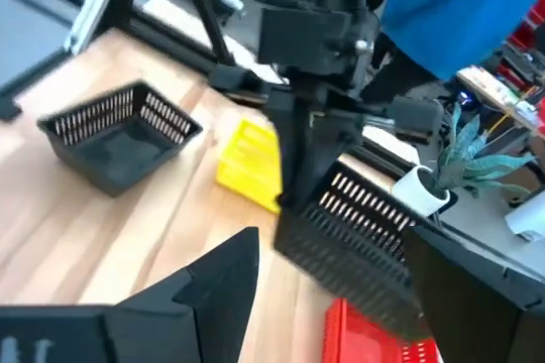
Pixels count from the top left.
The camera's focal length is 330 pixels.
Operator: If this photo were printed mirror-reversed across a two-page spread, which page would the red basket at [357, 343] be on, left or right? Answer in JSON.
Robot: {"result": "left"}
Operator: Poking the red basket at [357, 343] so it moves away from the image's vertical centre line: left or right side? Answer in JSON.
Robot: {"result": "left"}
